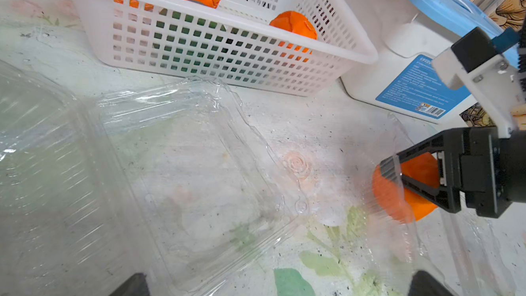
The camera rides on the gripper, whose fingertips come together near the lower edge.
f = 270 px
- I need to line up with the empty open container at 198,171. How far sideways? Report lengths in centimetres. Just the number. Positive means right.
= -8
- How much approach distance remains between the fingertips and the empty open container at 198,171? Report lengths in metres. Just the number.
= 0.15
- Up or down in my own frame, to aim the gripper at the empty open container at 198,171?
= down
